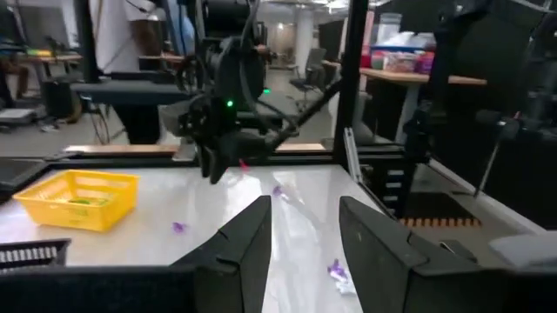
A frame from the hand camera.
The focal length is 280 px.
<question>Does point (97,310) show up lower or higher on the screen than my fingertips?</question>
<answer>Lower.</answer>
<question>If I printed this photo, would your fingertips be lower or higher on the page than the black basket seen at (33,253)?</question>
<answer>Higher.</answer>
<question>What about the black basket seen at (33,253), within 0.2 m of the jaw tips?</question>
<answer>Nope.</answer>
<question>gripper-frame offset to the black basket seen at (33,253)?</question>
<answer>Left: 0.322 m / down: 0.176 m / forward: 0.192 m.</answer>
